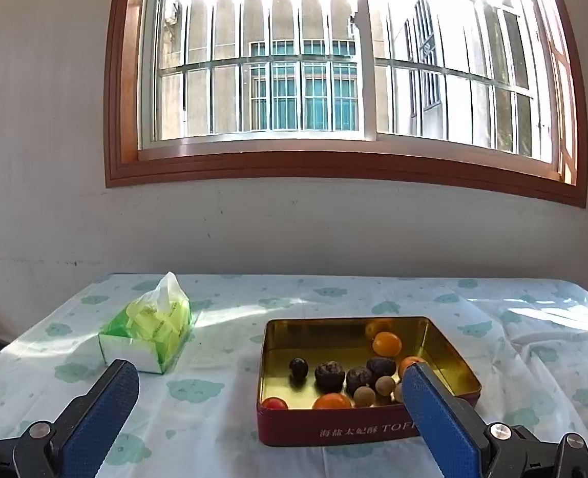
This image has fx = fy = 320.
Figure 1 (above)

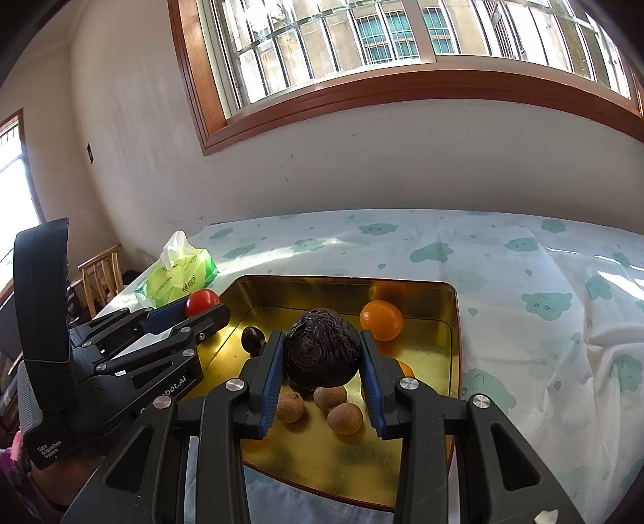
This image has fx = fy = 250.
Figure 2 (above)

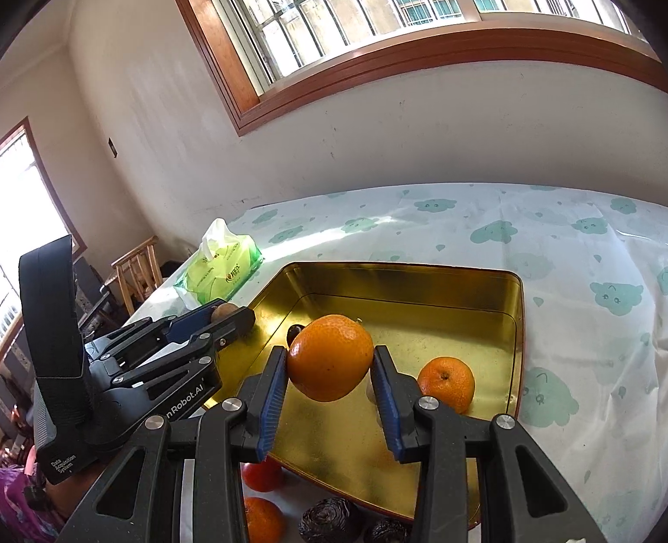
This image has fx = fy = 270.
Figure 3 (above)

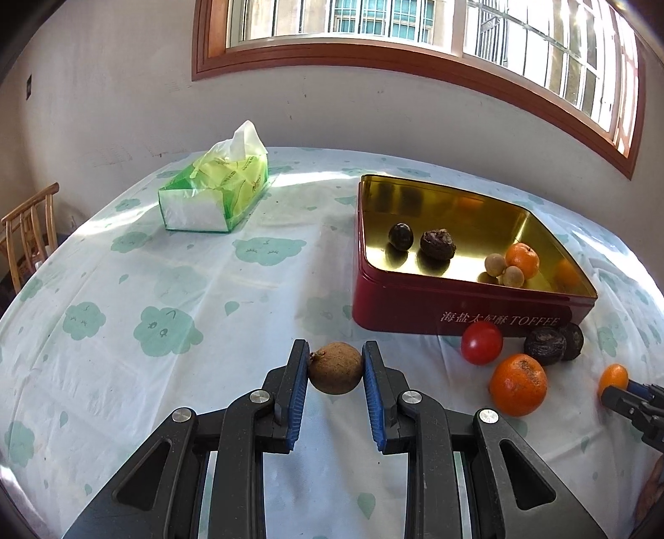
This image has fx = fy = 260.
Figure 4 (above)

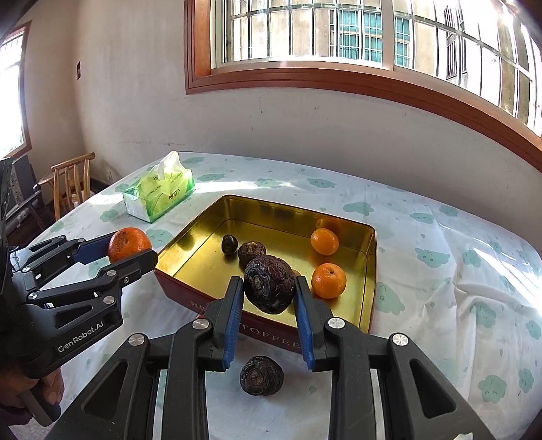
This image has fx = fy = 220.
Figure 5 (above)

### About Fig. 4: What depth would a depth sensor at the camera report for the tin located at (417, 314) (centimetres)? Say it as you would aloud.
sixteen centimetres

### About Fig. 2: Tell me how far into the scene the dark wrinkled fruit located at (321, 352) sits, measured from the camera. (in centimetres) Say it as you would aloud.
ten centimetres

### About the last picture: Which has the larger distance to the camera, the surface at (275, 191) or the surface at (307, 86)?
the surface at (307, 86)

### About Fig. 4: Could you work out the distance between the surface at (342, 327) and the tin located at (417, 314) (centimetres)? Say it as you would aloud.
five centimetres

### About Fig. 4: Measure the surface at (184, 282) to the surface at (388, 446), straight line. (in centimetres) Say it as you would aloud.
twenty centimetres

